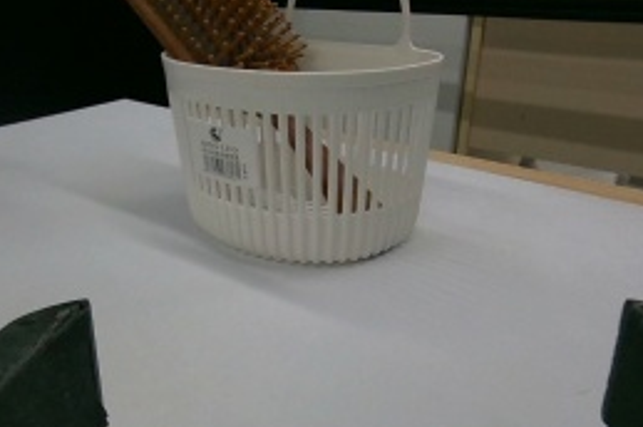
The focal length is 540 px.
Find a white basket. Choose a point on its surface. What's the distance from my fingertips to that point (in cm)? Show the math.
Where the fingertips would meet: at (344, 316), depth ≈ 11.2 cm
White basket: at (304, 142), depth ≈ 26.2 cm
Forward = object depth - fingertip depth = 26.2 - 11.2 = 15.0 cm
Right of the fingertips ≈ -0.8 cm
Down from the fingertips ≈ -7.5 cm
Distance = sqrt(forward^2 + right^2 + down^2) = sqrt(15.0^2 + (-0.8)^2 + (-7.5)^2) = 16.8 cm
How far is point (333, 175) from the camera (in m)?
0.270
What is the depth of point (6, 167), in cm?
45.2
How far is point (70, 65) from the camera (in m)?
1.063
